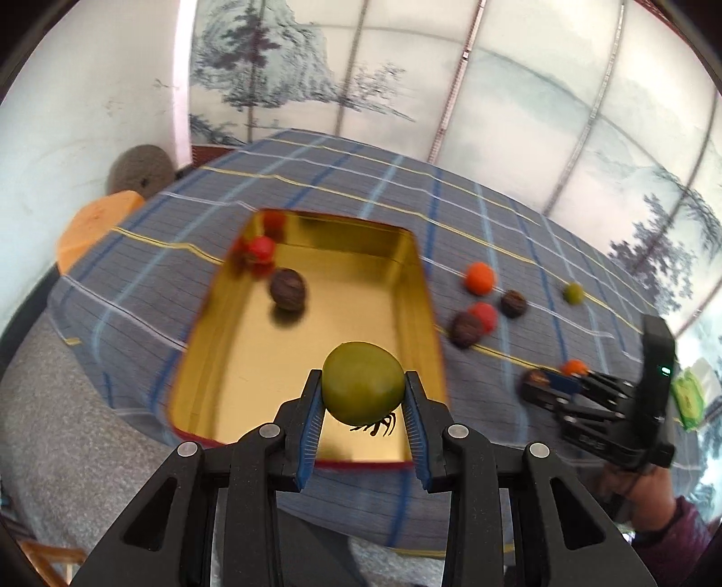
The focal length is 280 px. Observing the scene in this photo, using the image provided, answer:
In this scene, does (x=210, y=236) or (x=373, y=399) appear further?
(x=210, y=236)

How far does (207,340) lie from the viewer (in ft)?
0.637

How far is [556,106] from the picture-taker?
57.9 cm

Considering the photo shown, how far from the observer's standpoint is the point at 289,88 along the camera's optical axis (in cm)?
97.1

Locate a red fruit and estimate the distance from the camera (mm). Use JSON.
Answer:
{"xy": [262, 247], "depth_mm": 266}

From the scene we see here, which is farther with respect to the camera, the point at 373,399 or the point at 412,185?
the point at 412,185

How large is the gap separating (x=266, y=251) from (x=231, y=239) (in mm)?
69

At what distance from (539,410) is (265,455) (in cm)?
27.0

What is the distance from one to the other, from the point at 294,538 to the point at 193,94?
188.0 cm

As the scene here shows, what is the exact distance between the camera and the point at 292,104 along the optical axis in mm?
1028

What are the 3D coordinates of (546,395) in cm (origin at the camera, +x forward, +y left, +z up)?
(20.3, -16.8, -8.2)

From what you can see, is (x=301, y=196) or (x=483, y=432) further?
(x=301, y=196)

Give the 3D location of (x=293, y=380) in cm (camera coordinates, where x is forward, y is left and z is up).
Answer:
(21.1, 5.4, -6.0)

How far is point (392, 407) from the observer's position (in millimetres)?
103

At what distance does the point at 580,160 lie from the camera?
2.172 ft

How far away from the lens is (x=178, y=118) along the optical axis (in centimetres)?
111.9

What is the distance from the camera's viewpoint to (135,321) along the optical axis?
0.201 m

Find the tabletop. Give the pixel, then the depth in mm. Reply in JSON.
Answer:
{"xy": [533, 253], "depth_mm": 440}

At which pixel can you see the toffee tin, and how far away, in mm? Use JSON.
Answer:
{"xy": [420, 289], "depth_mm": 247}

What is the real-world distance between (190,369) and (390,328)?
180mm
